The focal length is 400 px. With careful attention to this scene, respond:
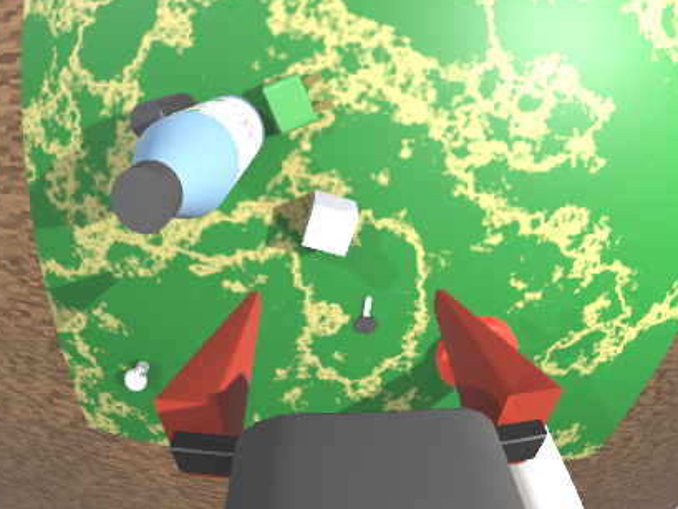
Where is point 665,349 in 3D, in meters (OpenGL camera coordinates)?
(0.482, -0.140, -0.450)

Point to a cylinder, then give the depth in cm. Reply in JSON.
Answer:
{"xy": [158, 110], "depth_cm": 23.1}

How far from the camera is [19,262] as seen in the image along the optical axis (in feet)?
3.907

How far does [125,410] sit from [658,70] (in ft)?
2.412

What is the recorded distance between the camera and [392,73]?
292mm

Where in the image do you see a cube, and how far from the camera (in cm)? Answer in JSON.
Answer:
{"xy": [330, 222], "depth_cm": 31.0}

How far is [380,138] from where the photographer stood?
31.6 centimetres

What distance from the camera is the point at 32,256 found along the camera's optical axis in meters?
1.181

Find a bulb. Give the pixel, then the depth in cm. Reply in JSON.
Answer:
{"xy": [136, 377], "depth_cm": 40.1}

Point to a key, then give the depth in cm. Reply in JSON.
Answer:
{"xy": [365, 319], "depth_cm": 39.1}

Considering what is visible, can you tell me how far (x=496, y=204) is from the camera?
0.345 metres

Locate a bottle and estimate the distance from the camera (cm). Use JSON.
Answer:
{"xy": [191, 161], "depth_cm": 17.6}

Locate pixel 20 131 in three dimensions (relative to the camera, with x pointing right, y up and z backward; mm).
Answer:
(-1024, 394, -978)

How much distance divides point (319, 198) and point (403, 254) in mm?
98

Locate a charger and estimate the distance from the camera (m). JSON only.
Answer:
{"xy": [292, 101], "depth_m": 0.280}

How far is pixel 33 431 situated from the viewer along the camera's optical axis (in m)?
1.669

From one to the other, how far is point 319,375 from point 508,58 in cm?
36.2

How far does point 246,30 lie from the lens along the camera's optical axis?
10.72 inches

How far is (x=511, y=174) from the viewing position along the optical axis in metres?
0.332
